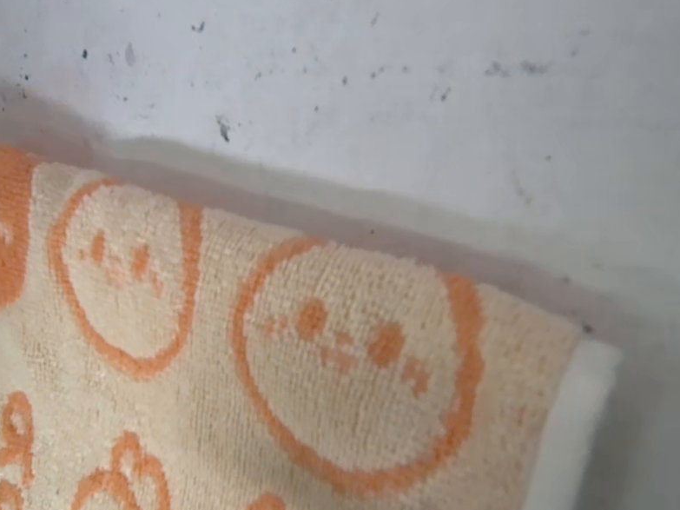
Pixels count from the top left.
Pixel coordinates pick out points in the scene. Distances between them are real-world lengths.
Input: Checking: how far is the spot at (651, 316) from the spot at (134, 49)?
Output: I get 5 in.
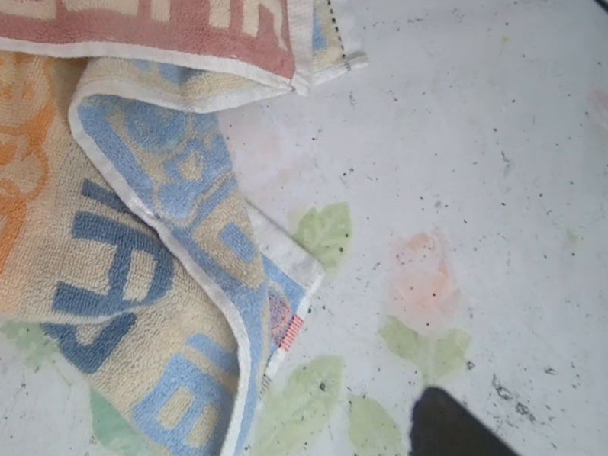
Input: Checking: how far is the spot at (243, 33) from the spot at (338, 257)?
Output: I get 5 in.
